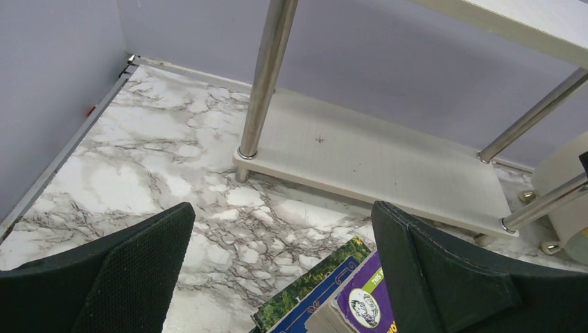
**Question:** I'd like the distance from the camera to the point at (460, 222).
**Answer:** It's roughly 49.0 cm from the lens.

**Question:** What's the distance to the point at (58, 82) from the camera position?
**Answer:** 44.4 cm.

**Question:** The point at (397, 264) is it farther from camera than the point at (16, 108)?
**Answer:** No

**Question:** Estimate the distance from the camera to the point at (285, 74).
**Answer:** Roughly 63.7 cm from the viewpoint.

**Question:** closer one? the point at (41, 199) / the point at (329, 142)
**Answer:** Closer: the point at (41, 199)

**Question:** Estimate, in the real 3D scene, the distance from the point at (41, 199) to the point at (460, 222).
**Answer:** Approximately 61.6 cm.

